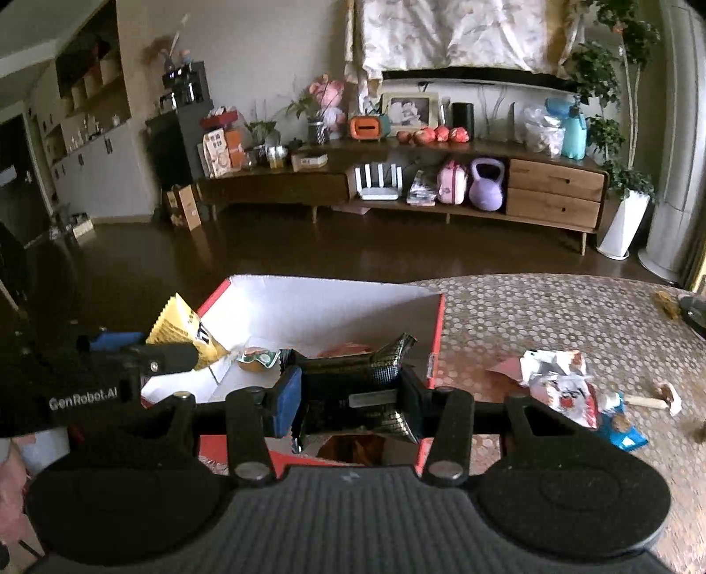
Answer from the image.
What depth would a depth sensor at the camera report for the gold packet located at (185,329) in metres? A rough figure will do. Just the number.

0.2

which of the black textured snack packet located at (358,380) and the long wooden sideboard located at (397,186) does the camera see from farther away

long wooden sideboard

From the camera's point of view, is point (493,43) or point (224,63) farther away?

point (224,63)

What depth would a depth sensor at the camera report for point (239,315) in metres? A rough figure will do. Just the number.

0.5

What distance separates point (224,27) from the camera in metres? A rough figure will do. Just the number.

1.6

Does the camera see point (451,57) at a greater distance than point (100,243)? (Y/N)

N

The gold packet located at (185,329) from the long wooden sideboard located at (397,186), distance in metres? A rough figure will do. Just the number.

1.7

